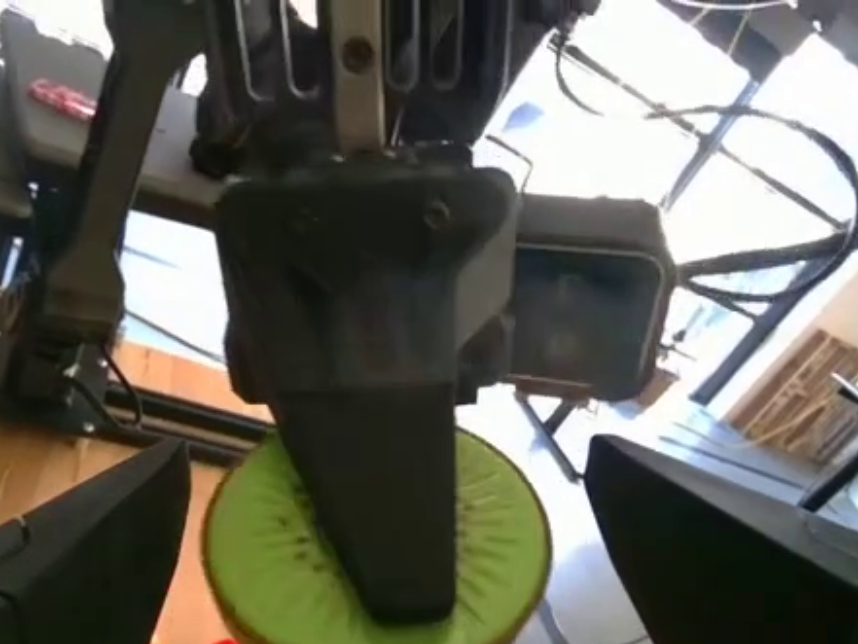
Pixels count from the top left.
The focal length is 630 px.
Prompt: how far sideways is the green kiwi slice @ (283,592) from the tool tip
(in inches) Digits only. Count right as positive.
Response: -0.7

